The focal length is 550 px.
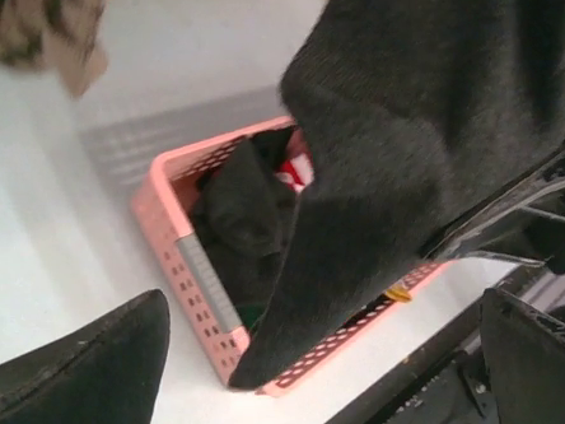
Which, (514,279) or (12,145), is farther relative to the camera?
(514,279)

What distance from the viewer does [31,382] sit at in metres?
0.09

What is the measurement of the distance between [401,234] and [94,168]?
1.229 feet

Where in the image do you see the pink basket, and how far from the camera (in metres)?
(183, 261), 0.448 metres

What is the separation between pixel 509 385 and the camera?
118 millimetres

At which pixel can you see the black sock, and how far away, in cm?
(421, 93), 16.2 cm

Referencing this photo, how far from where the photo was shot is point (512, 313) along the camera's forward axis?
0.12 metres

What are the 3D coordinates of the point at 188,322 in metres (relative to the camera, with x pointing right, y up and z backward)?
(-0.081, -0.097, -0.483)

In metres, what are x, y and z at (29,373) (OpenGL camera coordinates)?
(-0.041, -0.026, -0.091)

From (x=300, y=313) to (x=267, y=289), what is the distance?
0.891ft

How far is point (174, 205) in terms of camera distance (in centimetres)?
41.8

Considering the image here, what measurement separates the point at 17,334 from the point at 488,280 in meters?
0.60

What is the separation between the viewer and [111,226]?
18.75 inches

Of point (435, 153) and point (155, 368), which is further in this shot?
point (435, 153)

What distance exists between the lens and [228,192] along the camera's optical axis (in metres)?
0.47

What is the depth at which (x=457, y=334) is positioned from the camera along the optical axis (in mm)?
692

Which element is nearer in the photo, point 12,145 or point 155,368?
point 155,368

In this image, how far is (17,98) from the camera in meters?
0.47

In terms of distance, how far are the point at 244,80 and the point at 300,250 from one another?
470mm
